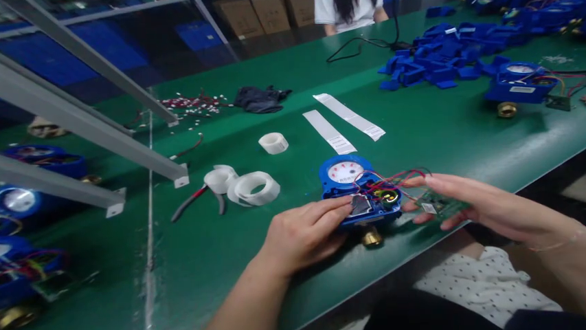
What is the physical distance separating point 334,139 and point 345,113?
5.13 inches

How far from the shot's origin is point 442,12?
866 millimetres

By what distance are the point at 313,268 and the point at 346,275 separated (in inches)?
1.93

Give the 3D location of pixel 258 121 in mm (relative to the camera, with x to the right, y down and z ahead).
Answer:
(-97, -178, 666)

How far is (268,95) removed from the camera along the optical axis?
2.224 feet

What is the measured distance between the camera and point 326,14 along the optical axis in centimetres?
111.3

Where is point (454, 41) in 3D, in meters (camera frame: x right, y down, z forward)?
(0.547, -0.562, 0.574)

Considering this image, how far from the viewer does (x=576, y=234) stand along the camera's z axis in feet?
0.508

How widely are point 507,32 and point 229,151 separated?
1070 millimetres

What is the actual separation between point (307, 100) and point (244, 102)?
0.193 m

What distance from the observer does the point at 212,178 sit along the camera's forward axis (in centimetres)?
49.1

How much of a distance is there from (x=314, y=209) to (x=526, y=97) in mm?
552

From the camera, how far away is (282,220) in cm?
29.9

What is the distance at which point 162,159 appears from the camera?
0.548 metres

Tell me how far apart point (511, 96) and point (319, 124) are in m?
0.455

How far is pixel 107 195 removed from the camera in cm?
63.3

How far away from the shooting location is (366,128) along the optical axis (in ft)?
1.613

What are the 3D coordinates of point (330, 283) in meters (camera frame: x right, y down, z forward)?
(0.056, 0.215, 0.314)
